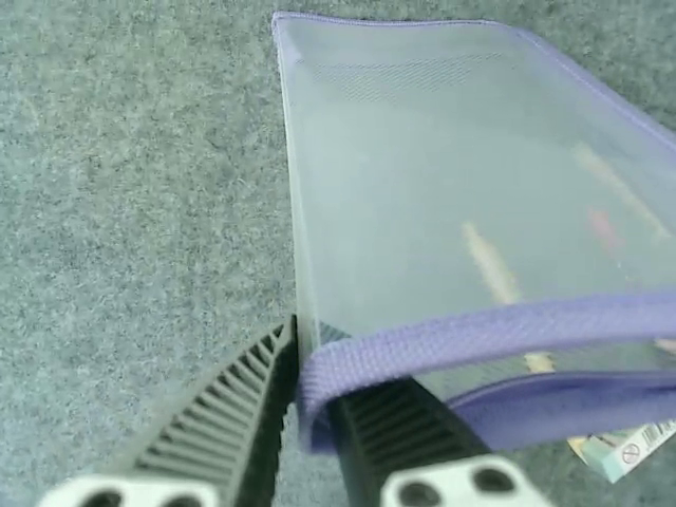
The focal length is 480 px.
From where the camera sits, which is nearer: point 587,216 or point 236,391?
point 236,391

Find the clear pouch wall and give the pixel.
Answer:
[423, 158]

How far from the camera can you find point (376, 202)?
261 millimetres

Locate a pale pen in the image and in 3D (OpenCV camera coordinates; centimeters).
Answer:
[491, 265], at (8.5, 0.7, 25.9)

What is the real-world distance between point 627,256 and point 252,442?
24.8 cm

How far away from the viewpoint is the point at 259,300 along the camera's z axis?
0.259 meters

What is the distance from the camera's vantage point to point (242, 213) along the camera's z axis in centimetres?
25.9

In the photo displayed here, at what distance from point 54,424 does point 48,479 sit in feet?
0.101

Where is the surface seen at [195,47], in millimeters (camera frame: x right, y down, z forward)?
(-76, -112, 259)

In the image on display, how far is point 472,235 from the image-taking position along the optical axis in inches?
10.41

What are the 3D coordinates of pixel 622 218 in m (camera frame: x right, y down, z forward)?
(0.160, -0.020, 0.267)

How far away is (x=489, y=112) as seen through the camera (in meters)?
0.271

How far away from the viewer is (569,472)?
25.8 cm

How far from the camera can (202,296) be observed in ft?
0.852

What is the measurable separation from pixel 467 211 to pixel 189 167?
0.155 meters

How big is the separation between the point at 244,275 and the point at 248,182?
51 millimetres

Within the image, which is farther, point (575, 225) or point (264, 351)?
point (575, 225)

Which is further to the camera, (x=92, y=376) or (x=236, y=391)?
(x=92, y=376)

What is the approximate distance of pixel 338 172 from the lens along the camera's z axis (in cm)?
25.9
